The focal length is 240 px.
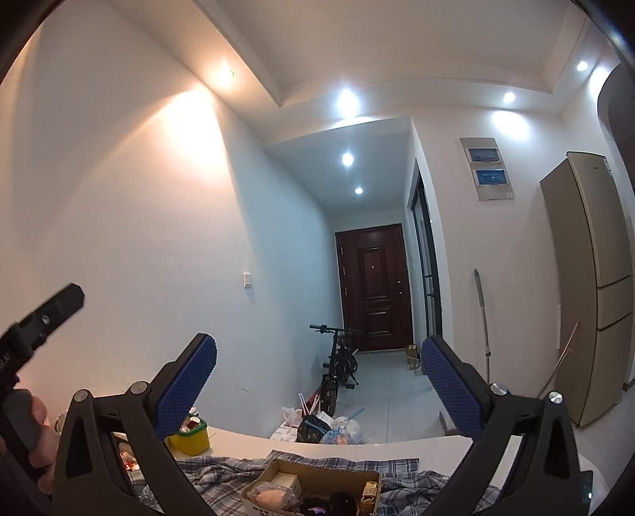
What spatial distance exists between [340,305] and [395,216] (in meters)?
1.836

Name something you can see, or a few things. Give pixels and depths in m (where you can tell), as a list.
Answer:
- yellow tub [193,437]: 0.450 m
- dark door [373,286]: 4.182 m
- bicycle [337,365]: 2.302 m
- white table [397,447]: 0.476 m
- plaid cloth [222,472]

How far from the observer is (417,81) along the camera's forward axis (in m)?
1.233

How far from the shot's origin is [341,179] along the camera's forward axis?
2842 millimetres

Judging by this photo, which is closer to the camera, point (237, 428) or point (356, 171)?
point (237, 428)

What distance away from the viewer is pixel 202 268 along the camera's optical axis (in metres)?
1.123

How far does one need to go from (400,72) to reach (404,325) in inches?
146.92

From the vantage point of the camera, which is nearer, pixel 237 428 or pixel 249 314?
pixel 237 428

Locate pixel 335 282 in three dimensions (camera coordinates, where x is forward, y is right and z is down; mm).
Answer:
(4028, 319, 280)

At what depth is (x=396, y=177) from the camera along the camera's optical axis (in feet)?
9.098

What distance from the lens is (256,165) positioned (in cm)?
176.3

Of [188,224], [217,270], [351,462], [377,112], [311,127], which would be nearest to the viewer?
[351,462]

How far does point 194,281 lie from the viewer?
1052 mm

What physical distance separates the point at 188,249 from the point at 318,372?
2.116 meters

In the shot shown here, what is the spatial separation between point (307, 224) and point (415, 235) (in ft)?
4.885

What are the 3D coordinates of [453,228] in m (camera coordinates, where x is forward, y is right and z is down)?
(1.396, 0.888, -0.238)

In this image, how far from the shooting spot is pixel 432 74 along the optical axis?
1164mm

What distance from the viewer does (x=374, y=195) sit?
3.412 metres
